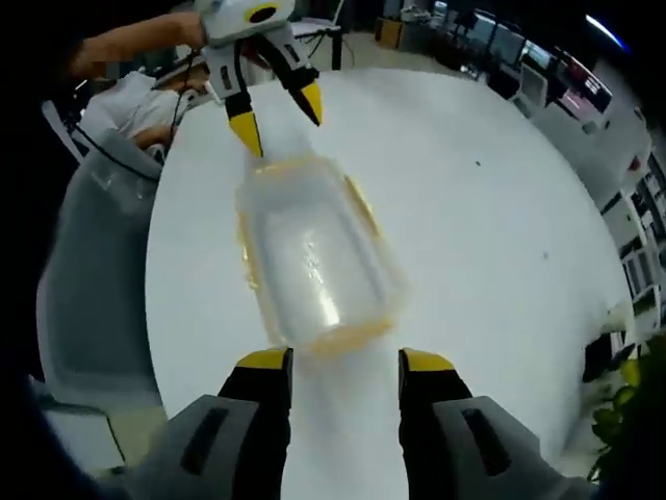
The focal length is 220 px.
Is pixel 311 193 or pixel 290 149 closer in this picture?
pixel 311 193

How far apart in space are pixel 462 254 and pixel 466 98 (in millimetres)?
586

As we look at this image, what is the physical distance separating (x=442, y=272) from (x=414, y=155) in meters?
0.199

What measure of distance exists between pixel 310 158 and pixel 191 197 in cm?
19.7

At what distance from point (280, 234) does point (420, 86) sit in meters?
0.587

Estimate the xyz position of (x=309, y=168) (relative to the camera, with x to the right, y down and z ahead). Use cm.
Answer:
(-4.7, -12.3, 29.9)

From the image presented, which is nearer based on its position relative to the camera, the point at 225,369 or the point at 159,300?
the point at 225,369

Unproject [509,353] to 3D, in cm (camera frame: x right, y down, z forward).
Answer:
(20.7, 12.4, 19.3)

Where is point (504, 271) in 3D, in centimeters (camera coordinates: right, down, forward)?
(21.9, 2.4, 24.0)

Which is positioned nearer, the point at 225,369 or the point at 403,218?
the point at 225,369

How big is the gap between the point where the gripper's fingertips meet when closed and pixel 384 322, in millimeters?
93

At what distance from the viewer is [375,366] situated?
0.195 metres

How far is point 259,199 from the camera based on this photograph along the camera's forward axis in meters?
0.274

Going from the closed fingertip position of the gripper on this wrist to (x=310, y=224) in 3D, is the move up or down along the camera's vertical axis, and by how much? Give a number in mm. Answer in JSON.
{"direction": "up", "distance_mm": 90}

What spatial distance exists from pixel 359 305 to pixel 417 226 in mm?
123

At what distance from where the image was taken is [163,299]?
0.212 meters

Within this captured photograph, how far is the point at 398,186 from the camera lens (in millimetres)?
288

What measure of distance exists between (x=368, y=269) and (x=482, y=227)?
0.593 ft

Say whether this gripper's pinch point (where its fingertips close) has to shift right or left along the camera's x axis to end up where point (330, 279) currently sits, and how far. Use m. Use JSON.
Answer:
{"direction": "left", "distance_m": 0.024}

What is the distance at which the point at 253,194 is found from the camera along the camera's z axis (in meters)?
0.278

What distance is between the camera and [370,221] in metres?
0.263

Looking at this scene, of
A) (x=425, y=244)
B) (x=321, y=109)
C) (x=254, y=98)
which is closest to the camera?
(x=321, y=109)

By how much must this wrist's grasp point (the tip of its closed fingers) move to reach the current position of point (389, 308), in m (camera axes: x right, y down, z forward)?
(0.038, 0.002, 0.092)

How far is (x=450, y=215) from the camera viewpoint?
273 millimetres

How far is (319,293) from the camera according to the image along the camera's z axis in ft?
0.739

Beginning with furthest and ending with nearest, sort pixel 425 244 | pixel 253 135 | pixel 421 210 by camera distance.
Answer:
pixel 421 210
pixel 425 244
pixel 253 135

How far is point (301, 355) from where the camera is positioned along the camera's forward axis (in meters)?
0.197
